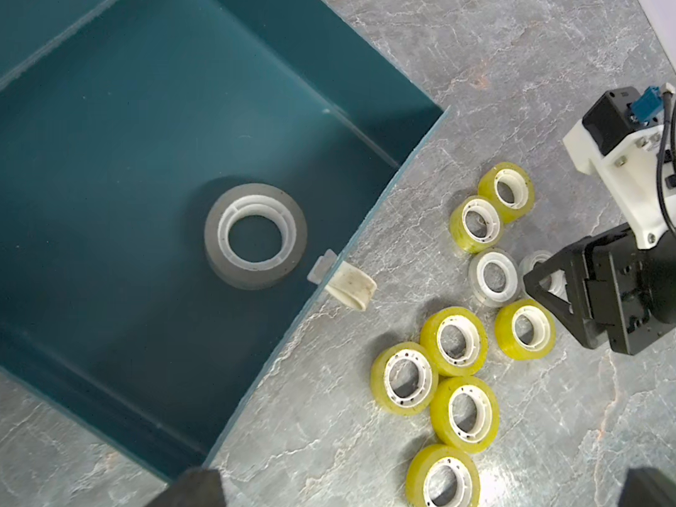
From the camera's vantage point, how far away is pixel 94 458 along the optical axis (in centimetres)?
26.0

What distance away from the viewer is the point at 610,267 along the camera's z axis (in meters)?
0.22

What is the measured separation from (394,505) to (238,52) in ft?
0.93

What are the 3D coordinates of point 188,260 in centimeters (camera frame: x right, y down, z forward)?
(-7.5, 0.3, 24.1)

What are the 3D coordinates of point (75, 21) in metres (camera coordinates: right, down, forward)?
(-0.083, -0.071, 0.155)

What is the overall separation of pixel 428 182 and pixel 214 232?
0.20m

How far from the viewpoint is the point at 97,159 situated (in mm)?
242

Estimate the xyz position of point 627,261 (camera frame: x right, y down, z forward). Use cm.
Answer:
(16.8, 0.4, 22.0)

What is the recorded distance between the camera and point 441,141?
36.6cm

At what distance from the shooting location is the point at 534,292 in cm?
29.2

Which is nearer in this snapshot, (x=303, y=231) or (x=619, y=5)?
(x=303, y=231)

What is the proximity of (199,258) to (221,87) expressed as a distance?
93mm

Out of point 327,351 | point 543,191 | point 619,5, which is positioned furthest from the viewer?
point 619,5

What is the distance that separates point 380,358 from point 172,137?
7.07 inches

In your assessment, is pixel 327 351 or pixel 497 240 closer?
pixel 327 351

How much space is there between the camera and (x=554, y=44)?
1.415 ft

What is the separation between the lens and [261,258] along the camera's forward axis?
9.16 inches

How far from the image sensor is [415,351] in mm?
295

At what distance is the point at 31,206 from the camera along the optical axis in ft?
0.76

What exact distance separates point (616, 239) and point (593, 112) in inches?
2.86

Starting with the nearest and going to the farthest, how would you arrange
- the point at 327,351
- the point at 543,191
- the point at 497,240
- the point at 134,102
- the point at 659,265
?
the point at 659,265, the point at 134,102, the point at 327,351, the point at 497,240, the point at 543,191

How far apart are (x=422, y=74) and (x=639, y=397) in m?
0.34
